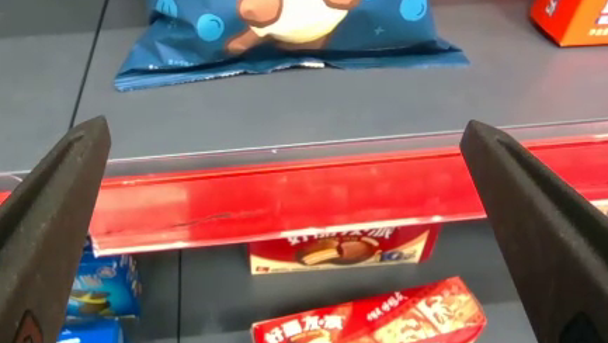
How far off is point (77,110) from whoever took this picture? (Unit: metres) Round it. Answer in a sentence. The camera is separated from point (77,110) by 0.25 m.
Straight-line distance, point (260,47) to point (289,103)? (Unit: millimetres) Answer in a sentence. As the crow flies, point (260,47) to point (289,103) is 43 mm.
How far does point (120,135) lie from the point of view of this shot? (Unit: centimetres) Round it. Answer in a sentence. From the lens, point (120,135) is about 24 cm away.
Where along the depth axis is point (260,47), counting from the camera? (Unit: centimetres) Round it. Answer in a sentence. The z-distance from the camera to point (260,47) is 28 cm.
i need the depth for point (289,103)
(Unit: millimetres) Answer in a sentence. Point (289,103) has a depth from the camera of 263 mm.
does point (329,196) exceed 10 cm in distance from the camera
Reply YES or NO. YES.
